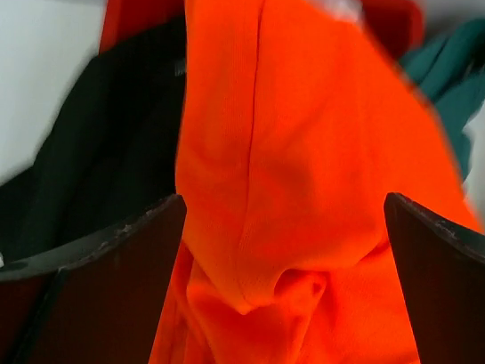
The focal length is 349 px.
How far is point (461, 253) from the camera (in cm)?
8.5
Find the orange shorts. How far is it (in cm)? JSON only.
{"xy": [294, 192], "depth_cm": 19.4}
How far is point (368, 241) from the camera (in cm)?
19.5
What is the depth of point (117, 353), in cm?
9.0
